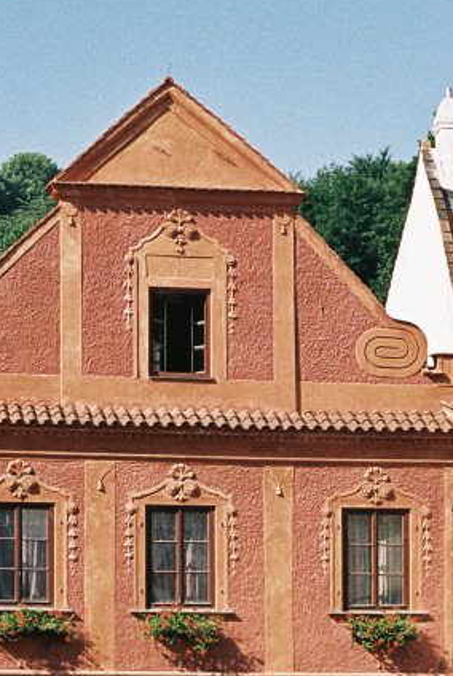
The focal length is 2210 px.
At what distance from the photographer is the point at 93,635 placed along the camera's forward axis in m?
30.5

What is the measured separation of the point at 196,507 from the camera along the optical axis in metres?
31.3

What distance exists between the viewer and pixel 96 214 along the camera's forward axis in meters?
31.9

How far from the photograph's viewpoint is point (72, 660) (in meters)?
30.3

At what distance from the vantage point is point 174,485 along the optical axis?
102ft

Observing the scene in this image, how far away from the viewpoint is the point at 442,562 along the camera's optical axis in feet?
105

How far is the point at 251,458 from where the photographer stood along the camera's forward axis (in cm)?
3150

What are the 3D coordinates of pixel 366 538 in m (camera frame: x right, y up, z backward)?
(2.01, -2.89, -31.77)

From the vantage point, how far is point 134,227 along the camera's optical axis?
105ft

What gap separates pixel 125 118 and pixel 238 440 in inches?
195

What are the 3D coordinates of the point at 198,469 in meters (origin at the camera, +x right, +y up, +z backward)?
(-0.40, -1.87, -31.32)

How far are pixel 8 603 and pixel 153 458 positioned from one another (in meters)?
2.91

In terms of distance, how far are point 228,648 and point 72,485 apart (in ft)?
10.4

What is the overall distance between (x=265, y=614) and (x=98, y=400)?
3854 millimetres

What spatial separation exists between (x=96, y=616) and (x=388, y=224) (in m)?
23.9

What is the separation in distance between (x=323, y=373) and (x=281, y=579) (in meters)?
3.13

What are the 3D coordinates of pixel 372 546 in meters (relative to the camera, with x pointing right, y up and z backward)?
(2.11, -3.00, -31.77)

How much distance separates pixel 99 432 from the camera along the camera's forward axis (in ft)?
101
